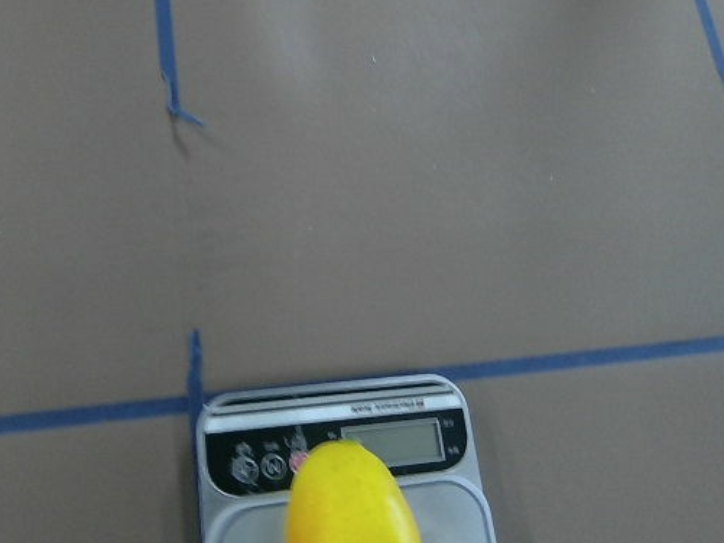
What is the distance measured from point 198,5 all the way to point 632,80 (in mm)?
306

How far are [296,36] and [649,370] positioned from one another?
1.024 feet

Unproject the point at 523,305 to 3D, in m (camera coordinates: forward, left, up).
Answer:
(0.421, -0.101, -0.021)

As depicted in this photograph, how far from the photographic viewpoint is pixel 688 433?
1.363ft

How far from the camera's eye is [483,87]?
0.47 meters

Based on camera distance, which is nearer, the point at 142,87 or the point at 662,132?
the point at 142,87

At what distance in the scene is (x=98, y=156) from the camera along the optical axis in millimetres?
398

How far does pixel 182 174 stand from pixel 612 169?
28.4 centimetres

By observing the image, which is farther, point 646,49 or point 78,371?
point 646,49

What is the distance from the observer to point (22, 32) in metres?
0.41

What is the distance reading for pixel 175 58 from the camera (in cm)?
42.7

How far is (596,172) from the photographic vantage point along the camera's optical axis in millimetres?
461

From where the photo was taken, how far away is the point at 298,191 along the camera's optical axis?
16.36 inches

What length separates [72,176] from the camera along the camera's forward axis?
1.284ft

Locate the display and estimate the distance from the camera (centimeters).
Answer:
(393, 442), 36.0 centimeters

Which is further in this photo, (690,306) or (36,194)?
(690,306)

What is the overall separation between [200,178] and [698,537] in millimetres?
365

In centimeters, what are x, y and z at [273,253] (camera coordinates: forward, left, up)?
(40.1, 5.3, 1.1)
